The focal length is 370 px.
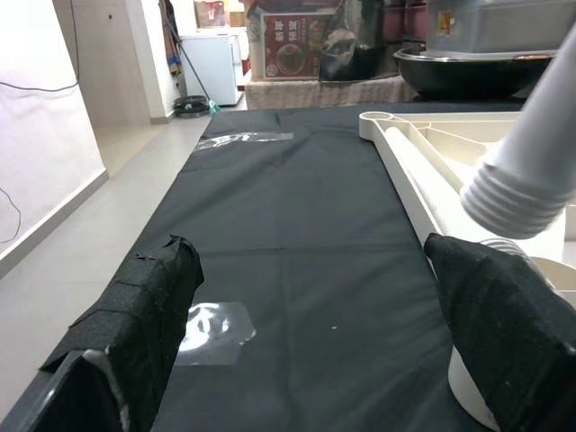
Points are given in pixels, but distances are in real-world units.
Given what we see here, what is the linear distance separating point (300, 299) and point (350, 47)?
1009 millimetres

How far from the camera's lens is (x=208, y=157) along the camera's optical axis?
55.2 centimetres

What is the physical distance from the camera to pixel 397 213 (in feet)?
1.244

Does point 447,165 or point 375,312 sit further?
point 447,165

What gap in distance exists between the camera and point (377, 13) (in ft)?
3.584

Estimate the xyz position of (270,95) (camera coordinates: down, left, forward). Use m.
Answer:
(-0.372, 0.060, 1.144)

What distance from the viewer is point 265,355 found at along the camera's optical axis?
0.234m

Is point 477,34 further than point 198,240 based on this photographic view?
Yes

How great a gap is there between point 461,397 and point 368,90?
3.483ft

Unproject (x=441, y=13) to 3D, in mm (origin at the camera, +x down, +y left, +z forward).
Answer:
(-485, -365, 876)

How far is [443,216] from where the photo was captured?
0.981 ft

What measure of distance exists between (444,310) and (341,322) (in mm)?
167

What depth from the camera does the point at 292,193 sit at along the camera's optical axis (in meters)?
0.430

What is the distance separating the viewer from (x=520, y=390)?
66 millimetres

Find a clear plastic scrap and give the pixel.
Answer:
(214, 320)

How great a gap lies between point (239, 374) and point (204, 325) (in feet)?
0.168

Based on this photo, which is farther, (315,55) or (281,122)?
(315,55)

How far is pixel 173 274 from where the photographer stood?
0.084m
